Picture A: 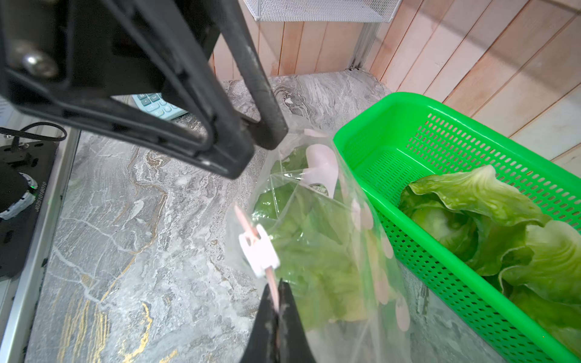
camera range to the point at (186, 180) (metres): 0.322
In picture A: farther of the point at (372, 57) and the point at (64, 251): point at (372, 57)
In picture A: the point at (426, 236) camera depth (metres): 0.213
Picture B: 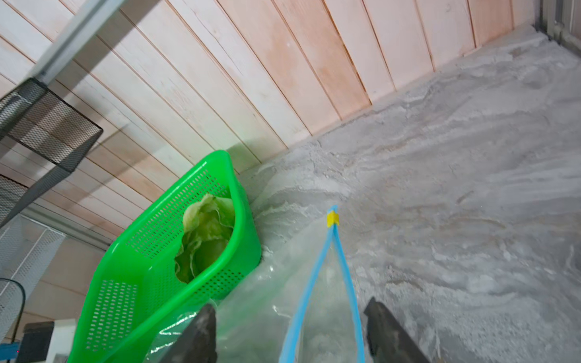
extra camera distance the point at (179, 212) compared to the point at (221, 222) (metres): 0.168
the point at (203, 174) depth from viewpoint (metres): 0.562
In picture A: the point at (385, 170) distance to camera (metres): 0.380
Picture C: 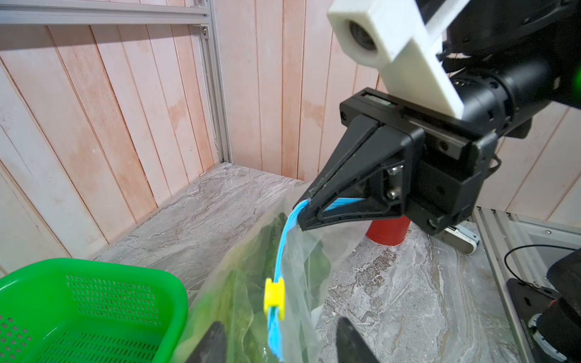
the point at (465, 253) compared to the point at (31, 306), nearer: point at (31, 306)
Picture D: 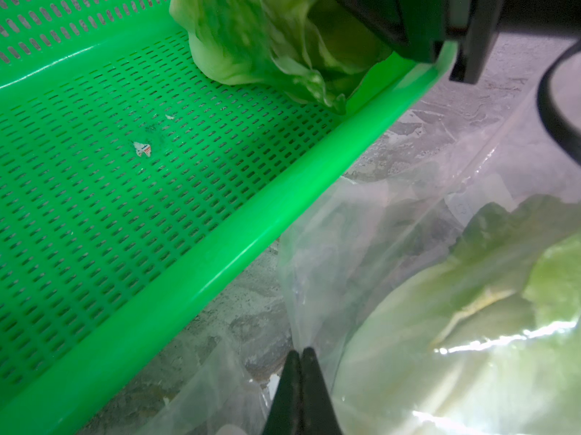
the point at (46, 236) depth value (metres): 0.165
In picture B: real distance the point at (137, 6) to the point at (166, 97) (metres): 0.153
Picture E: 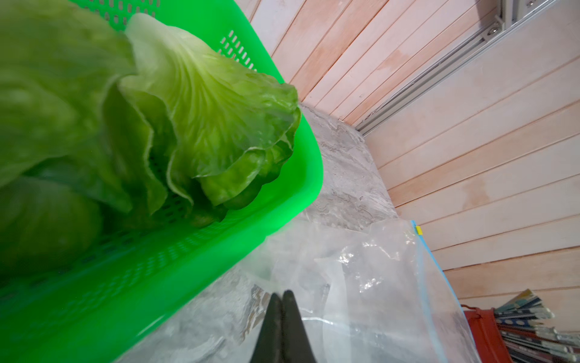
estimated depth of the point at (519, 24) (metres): 0.444
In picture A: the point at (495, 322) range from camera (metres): 0.210
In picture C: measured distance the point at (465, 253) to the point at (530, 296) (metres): 0.103
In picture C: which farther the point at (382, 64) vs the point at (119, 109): point at (119, 109)
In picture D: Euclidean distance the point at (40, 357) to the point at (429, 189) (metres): 0.289
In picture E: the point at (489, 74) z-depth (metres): 0.479
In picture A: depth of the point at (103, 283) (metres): 0.230
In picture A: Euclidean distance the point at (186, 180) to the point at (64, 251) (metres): 0.158
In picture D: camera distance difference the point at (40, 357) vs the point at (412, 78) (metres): 0.022
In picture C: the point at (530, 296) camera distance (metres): 0.389
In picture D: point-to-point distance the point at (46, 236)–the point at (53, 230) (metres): 0.005
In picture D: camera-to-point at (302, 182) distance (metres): 0.091
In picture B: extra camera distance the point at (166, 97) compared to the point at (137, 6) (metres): 0.111
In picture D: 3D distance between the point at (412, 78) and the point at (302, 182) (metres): 0.084
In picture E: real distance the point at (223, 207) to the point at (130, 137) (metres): 0.099
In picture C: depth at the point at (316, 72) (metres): 0.605
